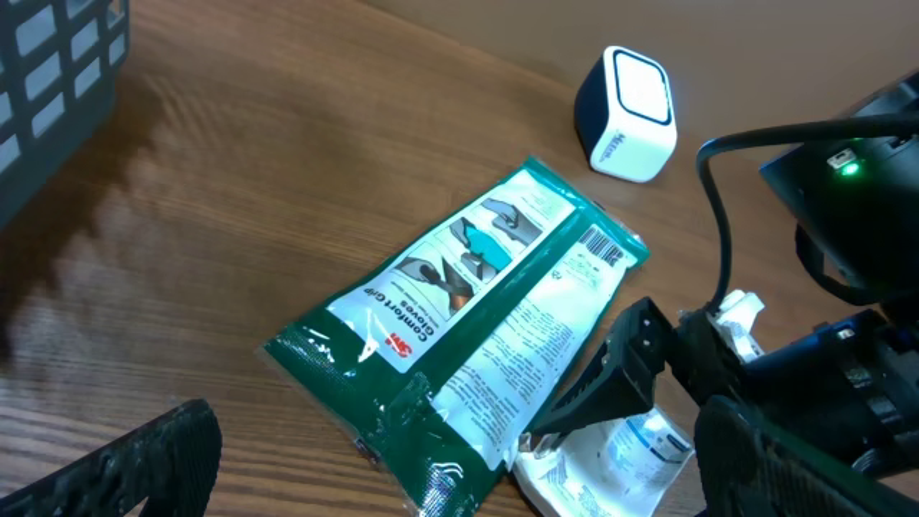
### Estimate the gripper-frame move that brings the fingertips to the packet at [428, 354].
left by 18mm; down by 94mm; forward by 146mm

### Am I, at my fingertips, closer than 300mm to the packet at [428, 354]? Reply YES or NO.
YES

